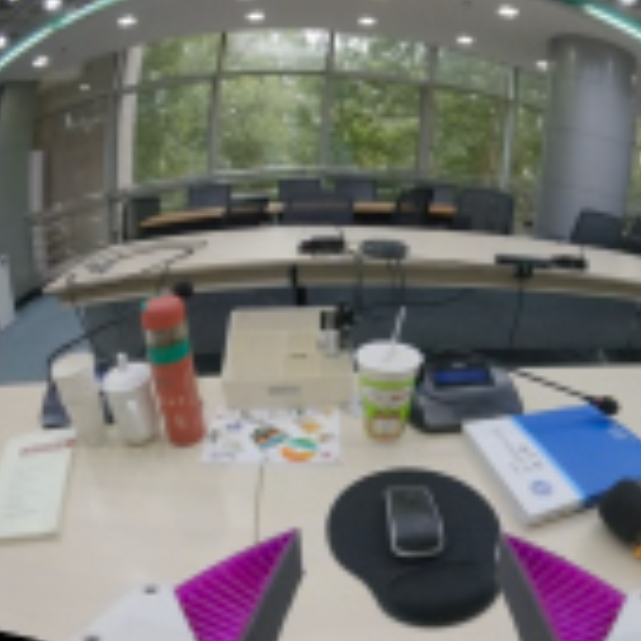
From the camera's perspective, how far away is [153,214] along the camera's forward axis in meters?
4.442

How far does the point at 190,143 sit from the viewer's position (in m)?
4.790

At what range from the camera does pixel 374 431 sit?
1.916 ft

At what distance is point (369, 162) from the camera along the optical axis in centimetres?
519.0

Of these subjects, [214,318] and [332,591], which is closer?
[332,591]

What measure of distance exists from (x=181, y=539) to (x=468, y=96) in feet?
19.535

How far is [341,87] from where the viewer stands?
4.754m

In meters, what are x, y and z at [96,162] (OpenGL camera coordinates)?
(-2.994, 2.133, -4.436)

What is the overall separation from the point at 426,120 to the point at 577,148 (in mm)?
2255

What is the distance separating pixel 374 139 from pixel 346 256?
13.164ft

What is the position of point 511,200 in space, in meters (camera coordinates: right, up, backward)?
(1.472, 1.021, -2.979)

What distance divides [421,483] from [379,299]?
1.422m

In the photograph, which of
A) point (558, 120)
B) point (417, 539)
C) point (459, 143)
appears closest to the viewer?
point (417, 539)

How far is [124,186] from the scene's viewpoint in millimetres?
4863

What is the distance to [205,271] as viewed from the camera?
67.08 inches

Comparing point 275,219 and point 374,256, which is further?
point 275,219

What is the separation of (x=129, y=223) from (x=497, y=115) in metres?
4.960

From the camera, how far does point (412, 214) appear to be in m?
2.958

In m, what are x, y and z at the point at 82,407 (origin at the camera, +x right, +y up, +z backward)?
(-0.390, -0.118, -0.568)

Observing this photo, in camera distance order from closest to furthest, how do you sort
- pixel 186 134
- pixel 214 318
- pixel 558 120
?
pixel 214 318, pixel 558 120, pixel 186 134

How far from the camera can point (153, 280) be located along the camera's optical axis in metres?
1.733

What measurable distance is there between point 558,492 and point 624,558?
0.130 metres

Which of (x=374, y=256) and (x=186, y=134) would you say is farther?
(x=186, y=134)
